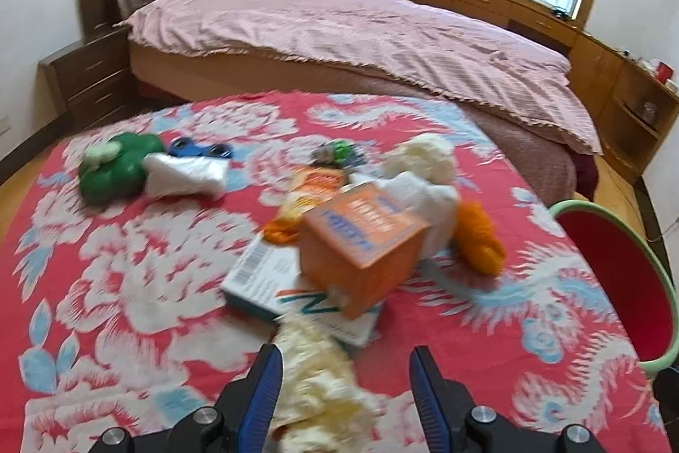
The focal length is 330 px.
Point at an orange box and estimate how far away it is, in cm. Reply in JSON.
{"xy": [360, 241], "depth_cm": 14.8}
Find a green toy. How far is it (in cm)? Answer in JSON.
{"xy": [112, 172], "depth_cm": 22.0}
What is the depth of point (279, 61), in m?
0.804
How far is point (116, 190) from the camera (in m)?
0.225
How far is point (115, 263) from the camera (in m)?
0.198
